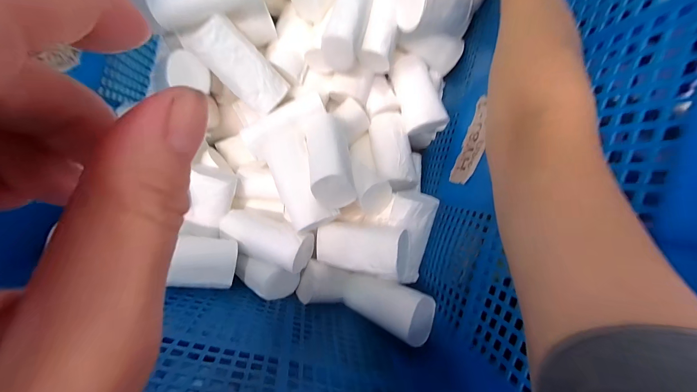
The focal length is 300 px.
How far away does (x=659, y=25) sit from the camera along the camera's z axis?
8.44 inches

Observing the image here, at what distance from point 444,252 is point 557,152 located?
0.23m

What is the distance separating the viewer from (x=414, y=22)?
0.43m

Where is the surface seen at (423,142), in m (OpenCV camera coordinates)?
(0.152, -0.109, 0.603)

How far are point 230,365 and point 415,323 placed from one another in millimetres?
216

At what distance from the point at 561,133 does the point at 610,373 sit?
0.14 meters

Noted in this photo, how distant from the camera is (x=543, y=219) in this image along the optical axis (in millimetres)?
197

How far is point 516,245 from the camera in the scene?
20.0cm

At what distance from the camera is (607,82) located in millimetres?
239

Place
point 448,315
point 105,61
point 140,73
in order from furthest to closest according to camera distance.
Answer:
1. point 140,73
2. point 105,61
3. point 448,315

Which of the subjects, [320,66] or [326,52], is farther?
[320,66]

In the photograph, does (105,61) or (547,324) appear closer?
(547,324)

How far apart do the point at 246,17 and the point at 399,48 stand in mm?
264

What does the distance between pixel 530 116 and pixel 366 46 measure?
296 millimetres

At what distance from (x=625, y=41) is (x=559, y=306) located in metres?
0.22

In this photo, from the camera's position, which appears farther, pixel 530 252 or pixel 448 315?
pixel 448 315

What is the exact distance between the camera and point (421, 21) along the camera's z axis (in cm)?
42.9

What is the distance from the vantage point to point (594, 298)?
0.17 m

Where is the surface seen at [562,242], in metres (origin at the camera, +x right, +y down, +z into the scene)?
(0.135, 0.029, 0.188)

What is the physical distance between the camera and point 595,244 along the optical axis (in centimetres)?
17.9

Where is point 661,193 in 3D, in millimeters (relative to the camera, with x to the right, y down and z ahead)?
(196, -2, 188)

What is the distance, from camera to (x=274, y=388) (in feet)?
0.86

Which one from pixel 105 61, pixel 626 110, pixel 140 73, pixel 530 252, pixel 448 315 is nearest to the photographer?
pixel 530 252
